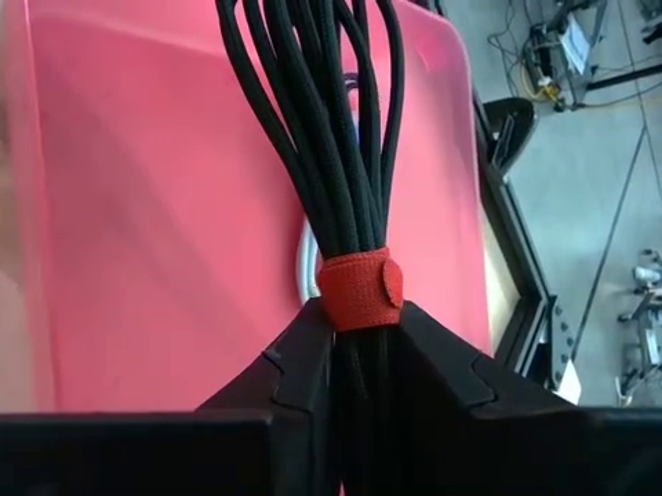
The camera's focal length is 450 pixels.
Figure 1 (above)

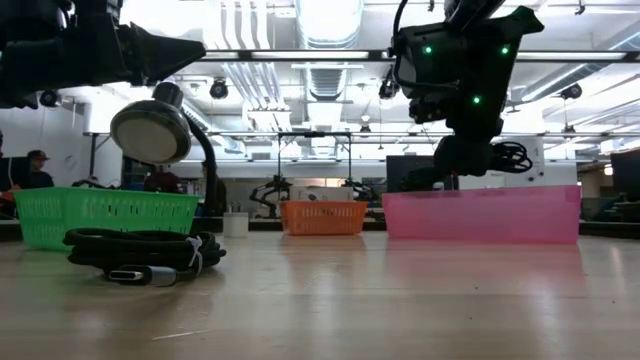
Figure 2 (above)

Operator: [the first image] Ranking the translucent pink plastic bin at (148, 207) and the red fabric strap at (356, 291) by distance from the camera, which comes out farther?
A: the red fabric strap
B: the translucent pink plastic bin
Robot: B
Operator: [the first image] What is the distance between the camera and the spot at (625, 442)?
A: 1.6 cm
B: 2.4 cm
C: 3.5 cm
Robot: C
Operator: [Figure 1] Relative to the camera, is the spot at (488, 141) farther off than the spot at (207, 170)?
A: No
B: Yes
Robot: B
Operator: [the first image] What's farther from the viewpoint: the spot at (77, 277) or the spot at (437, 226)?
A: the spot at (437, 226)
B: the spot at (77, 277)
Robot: A
